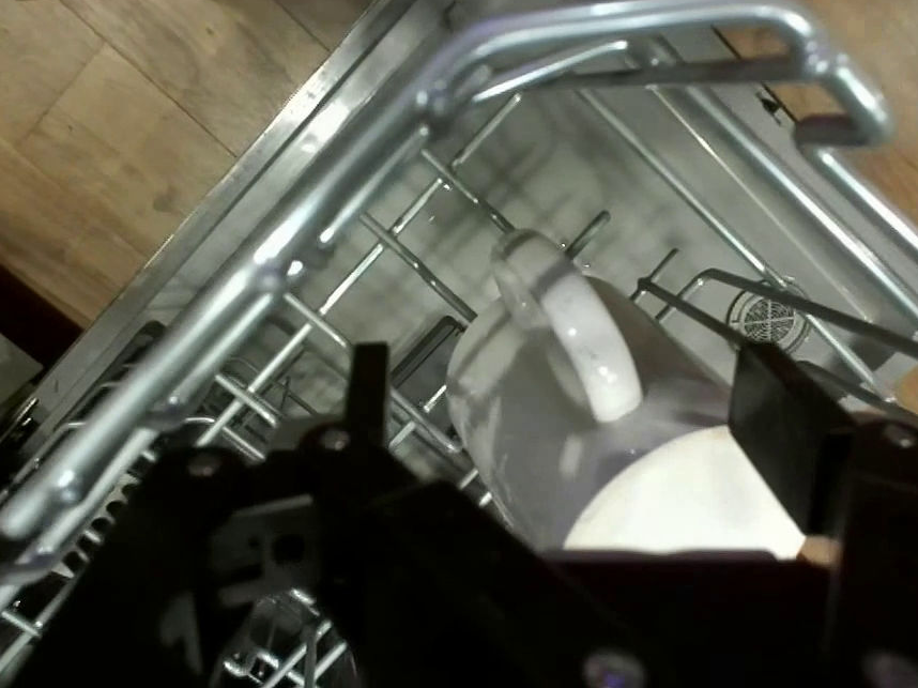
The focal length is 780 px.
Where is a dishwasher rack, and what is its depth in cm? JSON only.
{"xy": [93, 448], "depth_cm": 10.8}
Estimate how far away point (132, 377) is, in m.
0.108
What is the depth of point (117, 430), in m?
0.108
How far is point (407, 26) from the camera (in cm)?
63.2
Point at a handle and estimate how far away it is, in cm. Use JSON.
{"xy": [554, 304], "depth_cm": 20.0}
